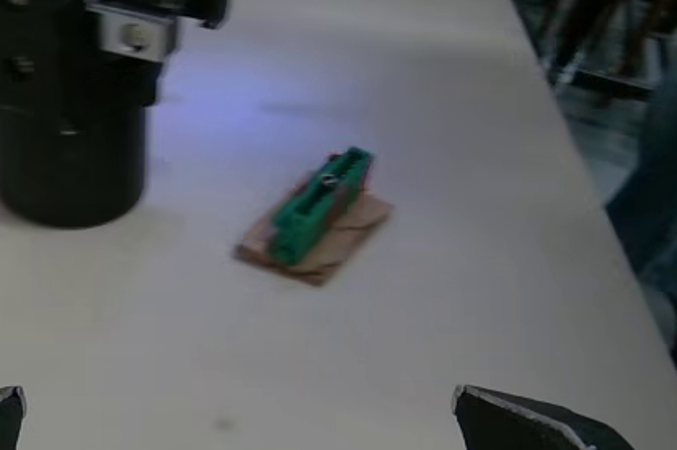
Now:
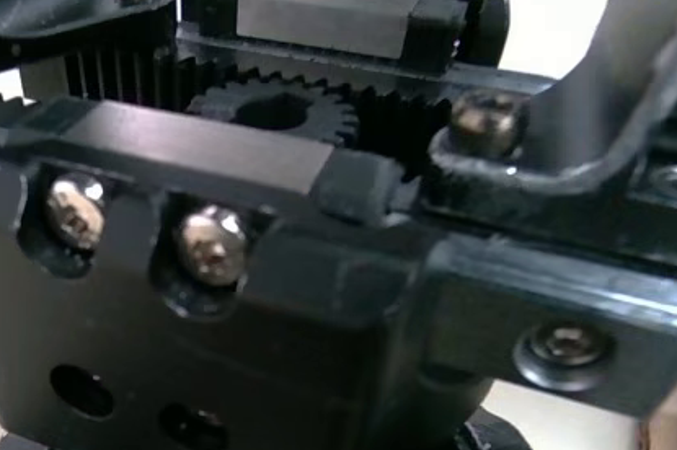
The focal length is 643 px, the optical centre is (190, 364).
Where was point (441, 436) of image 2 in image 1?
[98, 123]
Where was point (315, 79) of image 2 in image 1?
out of view
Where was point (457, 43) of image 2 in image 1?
out of view
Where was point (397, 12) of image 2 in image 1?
out of view
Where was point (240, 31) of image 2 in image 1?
out of view
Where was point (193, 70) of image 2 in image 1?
out of view
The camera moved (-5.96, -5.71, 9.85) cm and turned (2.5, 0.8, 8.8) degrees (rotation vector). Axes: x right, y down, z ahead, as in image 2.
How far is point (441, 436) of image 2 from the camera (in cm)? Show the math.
Match in image 1: (98, 123)
Lens distortion: small
Without the rotation = (98, 123) rotated by (-2.5, -0.8, -8.8) degrees = (57, 171)
Shift in x = 57 − 441 = -384 px
Pixels from centre = 57 − 190 = -133 px
Depth = (focal length × move right − pixels from centre × move ahead) ÷ shift = (643 × (-5.96) − (-133) × 9.85) ÷ (-384) = (-3832.28 − (-1310.05)) ÷ (-384) = -2522.23 ÷ (-384) = 6.6 cm
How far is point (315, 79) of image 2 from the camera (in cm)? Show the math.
Match in image 1: out of view, so can't triangulate
Depth ≈ 6.4 cm
